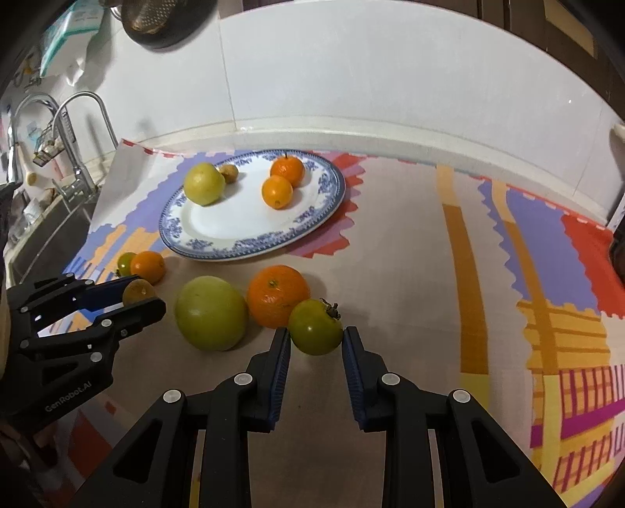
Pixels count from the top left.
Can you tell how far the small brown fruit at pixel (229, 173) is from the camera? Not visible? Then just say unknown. Depth: 10.9 in.
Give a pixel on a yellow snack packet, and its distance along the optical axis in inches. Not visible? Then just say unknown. unknown
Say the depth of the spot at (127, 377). It's 5.2 in away.
